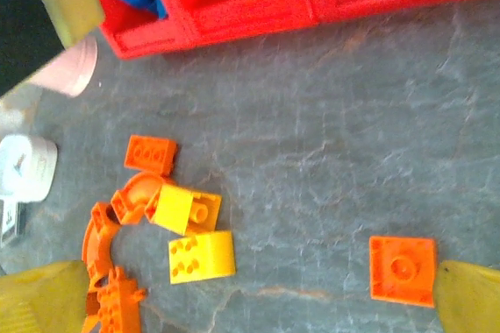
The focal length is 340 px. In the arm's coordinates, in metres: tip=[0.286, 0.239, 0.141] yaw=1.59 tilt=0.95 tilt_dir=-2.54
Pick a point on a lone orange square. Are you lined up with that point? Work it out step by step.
Lone orange square: at (403, 269)
Going straight down, the gripper lands at: (393, 264)
Error right in the image ≈ 0.004 m
Error up in the image ≈ -0.003 m
Image right, in the arm's axes = (cos(yaw), sin(yaw)) = (cos(1.59), sin(1.59)) = (-0.019, 1.000)
Image up, in the arm's axes = (-sin(yaw), cos(yaw)) = (-1.000, -0.019)
Move = error right * image right + error up * image up = 0.004 * (-0.019, 1.000) + (-0.003) * (-1.000, -0.019) = (0.003, 0.004) m
Target = tip + move = (0.286, 0.239) + (0.003, 0.004) = (0.289, 0.243) m
Length of the move = sqrt(0.003^2 + 0.004^2) = 0.005 m
Lined up (within 0.02 m)? 0.005 < 0.02, so yes
